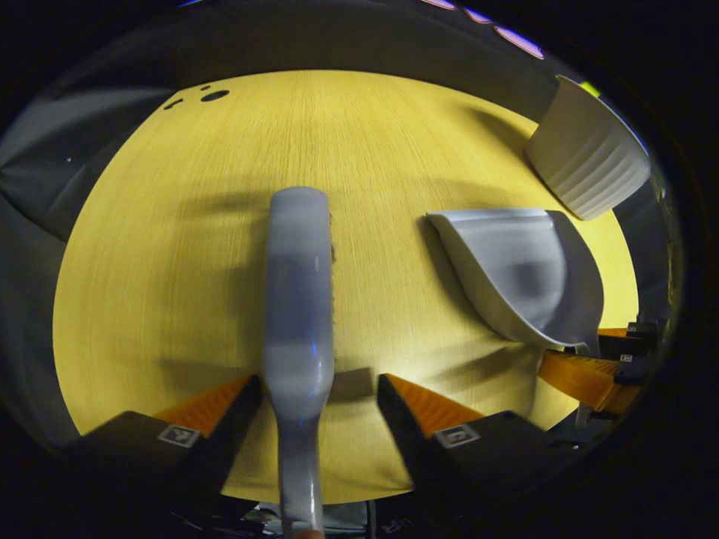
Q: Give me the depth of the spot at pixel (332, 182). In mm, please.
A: Roughly 185 mm from the viewpoint.
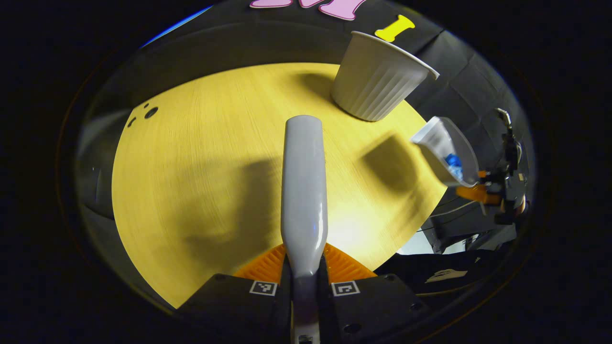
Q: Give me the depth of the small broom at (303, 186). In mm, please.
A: Roughly 105 mm from the viewpoint.
